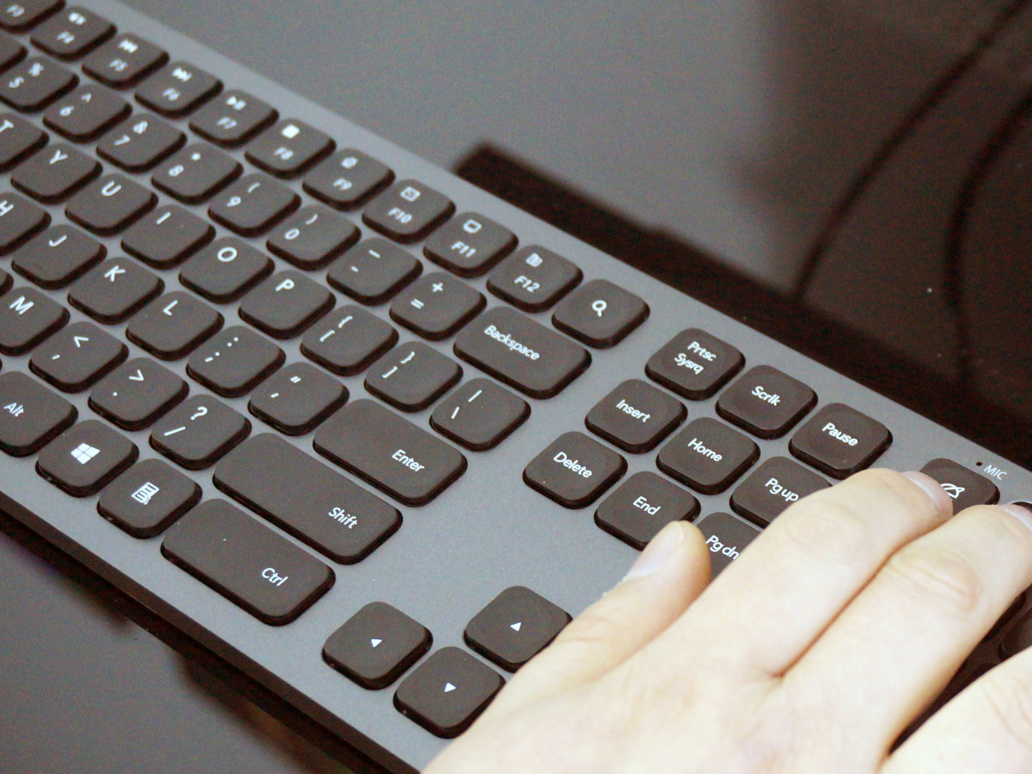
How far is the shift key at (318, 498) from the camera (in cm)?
46.7
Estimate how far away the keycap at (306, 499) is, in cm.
46.7
